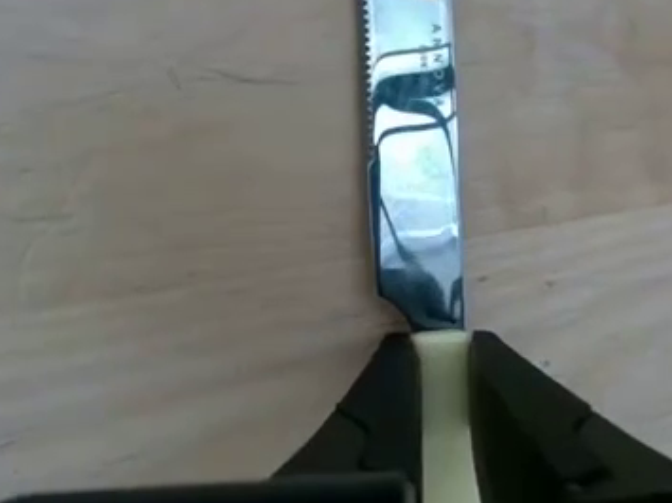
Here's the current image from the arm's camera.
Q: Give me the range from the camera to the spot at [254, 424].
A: 85 millimeters
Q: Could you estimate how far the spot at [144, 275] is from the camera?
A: 80 millimeters
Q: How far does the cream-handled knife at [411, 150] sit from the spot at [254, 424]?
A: 44 millimeters
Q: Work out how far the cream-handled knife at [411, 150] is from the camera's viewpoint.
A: 87 millimeters
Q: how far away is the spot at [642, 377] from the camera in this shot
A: 99 millimeters
